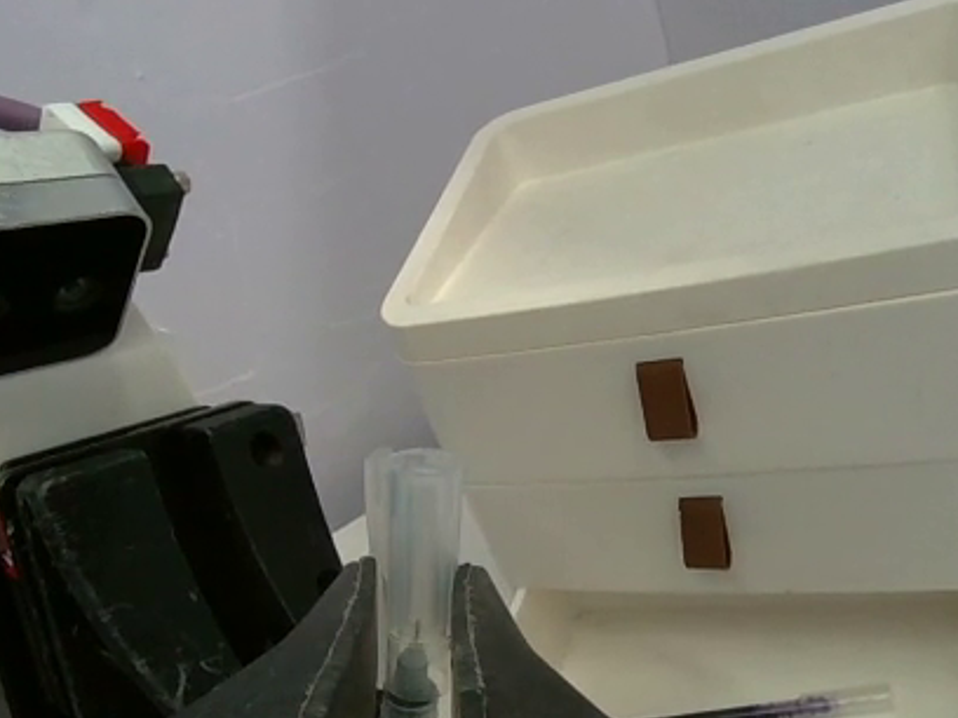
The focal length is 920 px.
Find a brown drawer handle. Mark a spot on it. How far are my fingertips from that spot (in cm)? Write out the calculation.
Where the fingertips would meet: at (417, 590), depth: about 14.9 cm
Brown drawer handle: at (668, 402), depth: about 39.2 cm
Forward = object depth - fingertip depth = 39.2 - 14.9 = 24.3 cm
Right of the fingertips: about 9.6 cm
Down from the fingertips: about -5.3 cm
Total distance = sqrt(forward^2 + right^2 + down^2) = sqrt(24.3^2 + 9.6^2 + (-5.3)^2) = 26.7 cm
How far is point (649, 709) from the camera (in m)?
0.51
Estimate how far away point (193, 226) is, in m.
0.69
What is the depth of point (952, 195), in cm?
35.4
